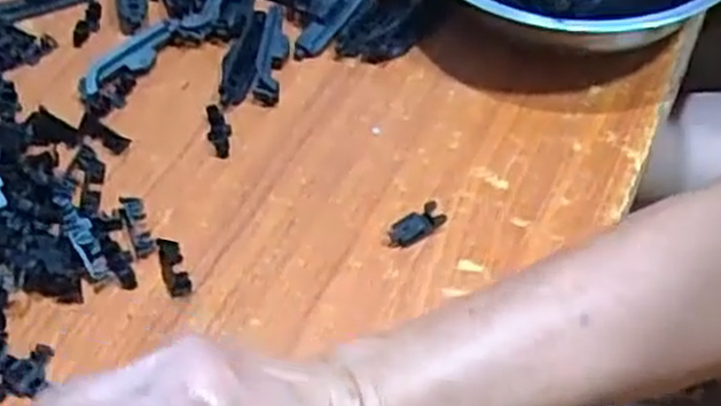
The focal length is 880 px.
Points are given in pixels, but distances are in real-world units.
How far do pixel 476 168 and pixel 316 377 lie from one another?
0.18m

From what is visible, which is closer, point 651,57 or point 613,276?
point 613,276

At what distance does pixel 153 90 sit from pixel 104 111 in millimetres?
31

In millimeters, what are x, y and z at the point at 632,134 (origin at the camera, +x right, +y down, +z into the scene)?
(151, -38, 482)

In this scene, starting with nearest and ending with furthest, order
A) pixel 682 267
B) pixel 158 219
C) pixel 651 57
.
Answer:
pixel 682 267 → pixel 158 219 → pixel 651 57

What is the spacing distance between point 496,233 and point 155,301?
0.17 metres

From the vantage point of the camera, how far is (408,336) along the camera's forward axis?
0.35 m

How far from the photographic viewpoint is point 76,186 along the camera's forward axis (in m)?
0.48

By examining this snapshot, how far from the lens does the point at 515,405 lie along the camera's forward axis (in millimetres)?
334

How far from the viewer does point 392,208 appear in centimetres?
46.1

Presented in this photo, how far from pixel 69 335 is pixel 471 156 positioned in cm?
22.6

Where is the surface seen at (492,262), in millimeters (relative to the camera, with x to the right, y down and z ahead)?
(66, 30, 439)

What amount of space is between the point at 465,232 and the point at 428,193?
0.107 ft

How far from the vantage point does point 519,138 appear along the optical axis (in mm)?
489

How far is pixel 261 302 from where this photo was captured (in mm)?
434

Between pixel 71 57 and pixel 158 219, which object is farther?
pixel 71 57

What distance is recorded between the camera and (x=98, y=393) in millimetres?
302

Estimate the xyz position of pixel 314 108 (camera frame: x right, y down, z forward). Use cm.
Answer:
(-2.6, -5.5, 51.5)

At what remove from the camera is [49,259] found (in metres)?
0.44

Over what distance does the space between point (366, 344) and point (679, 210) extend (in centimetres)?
13.6

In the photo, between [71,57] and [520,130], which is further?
[71,57]

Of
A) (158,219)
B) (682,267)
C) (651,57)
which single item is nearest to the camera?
(682,267)

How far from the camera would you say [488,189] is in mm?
465
